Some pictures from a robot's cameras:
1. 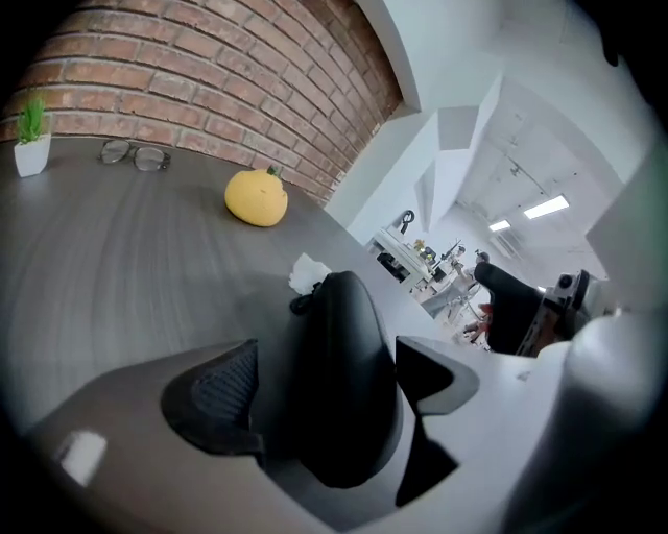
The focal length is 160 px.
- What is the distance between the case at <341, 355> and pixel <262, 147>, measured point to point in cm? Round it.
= 59
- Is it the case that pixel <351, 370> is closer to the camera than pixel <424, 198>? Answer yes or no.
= Yes.
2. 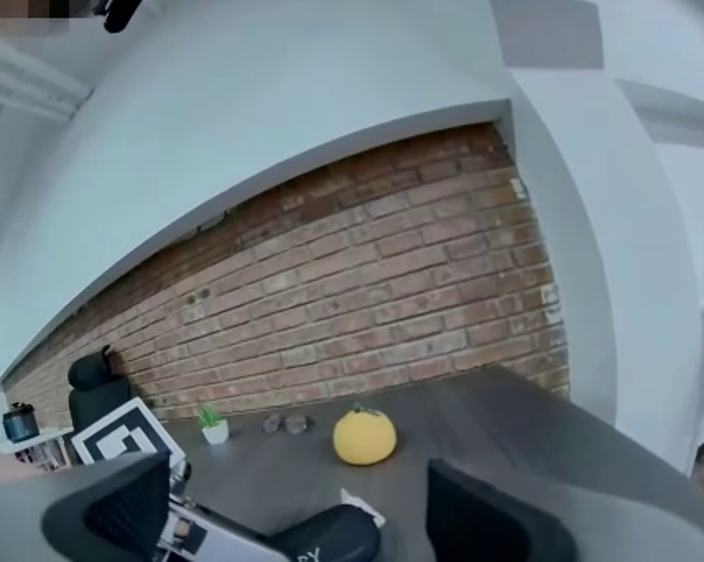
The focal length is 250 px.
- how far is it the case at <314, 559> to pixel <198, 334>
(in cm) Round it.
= 82
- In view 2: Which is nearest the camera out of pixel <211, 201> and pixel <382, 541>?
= pixel <382, 541>
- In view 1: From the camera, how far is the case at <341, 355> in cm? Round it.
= 10
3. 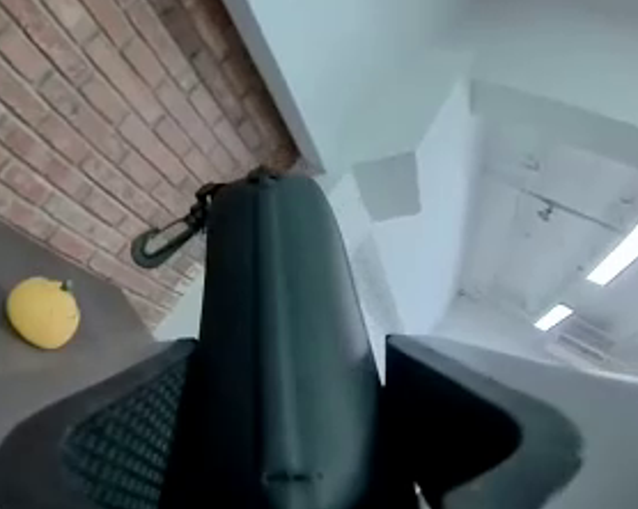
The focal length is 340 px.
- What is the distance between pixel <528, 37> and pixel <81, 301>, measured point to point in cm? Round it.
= 187
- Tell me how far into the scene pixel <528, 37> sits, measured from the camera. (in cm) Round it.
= 123
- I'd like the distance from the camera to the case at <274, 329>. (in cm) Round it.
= 9
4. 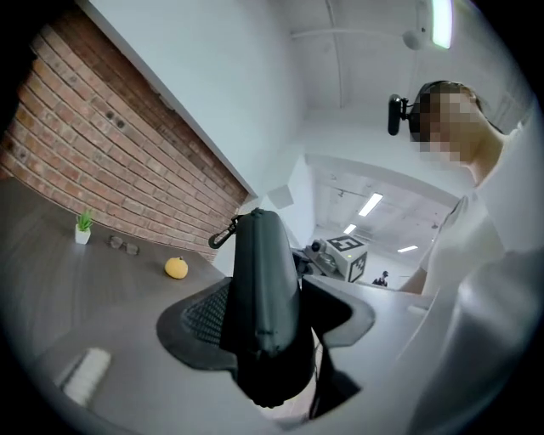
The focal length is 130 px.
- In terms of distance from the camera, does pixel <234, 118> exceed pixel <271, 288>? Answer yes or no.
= Yes.
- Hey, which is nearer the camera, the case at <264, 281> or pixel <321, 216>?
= case at <264, 281>
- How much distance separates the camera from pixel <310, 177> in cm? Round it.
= 275
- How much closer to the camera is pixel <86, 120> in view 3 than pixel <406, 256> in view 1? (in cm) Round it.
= 54
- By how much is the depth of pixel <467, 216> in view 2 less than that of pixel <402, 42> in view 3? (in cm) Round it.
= 40
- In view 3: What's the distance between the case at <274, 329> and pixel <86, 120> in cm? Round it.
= 72
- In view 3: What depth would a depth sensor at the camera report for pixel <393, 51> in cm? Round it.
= 107
